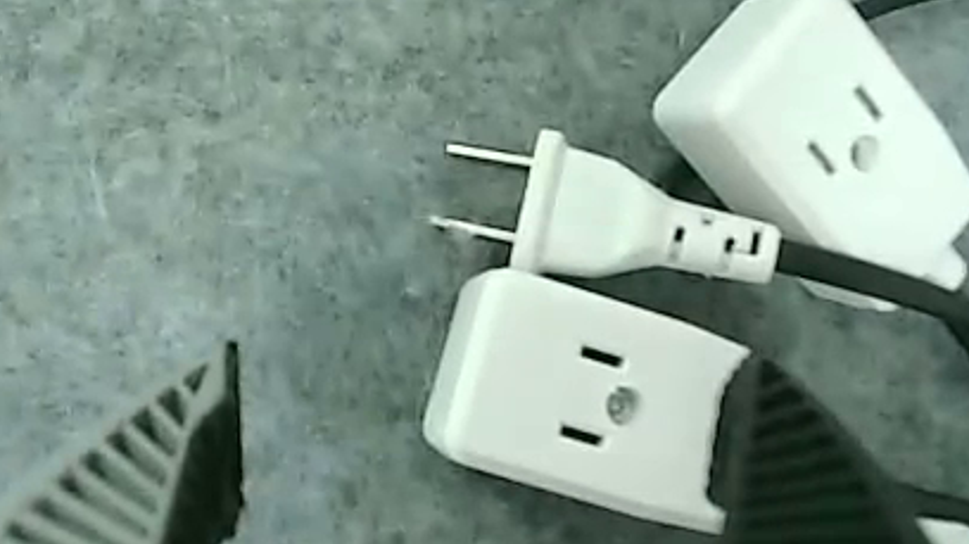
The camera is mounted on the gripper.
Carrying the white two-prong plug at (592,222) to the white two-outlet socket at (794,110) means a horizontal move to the right in the frame.
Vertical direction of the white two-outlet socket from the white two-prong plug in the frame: up
